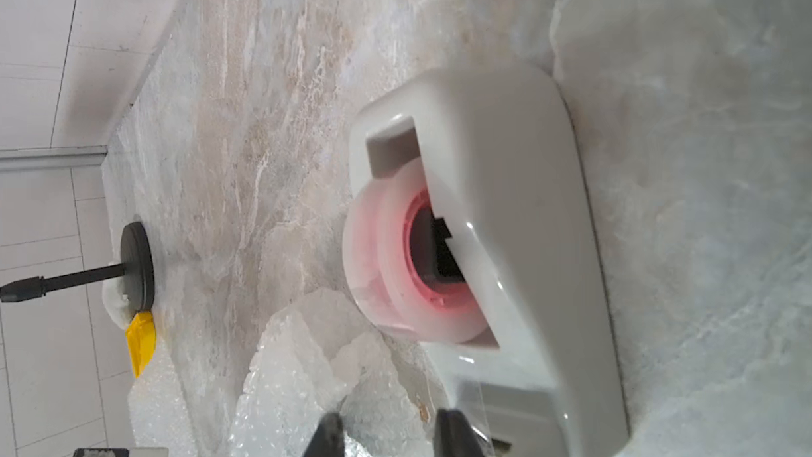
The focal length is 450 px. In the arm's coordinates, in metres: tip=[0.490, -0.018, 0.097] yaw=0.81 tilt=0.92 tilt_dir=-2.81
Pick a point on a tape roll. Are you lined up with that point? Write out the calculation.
Tape roll: at (415, 303)
Going straight down, the gripper lands at: (522, 354)
Error right in the image ≈ -0.017 m
Error up in the image ≈ 0.015 m
Image right, in the arm's axes = (cos(yaw), sin(yaw)) = (cos(0.81), sin(0.81)) = (0.689, 0.724)
Image up, in the arm's axes = (-sin(yaw), cos(yaw)) = (-0.724, 0.689)
Move = error right × image right + error up × image up = -0.017 × (0.689, 0.724) + 0.015 × (-0.724, 0.689) = (-0.023, -0.002) m
Goal = tip + move = (0.490, -0.018) + (-0.023, -0.002) = (0.467, -0.020) m
Distance to move = √((-0.023)² + (-0.002)²) = 0.023 m
Lined up (within 0.02 m)? 0.023 ≥ 0.02, so no
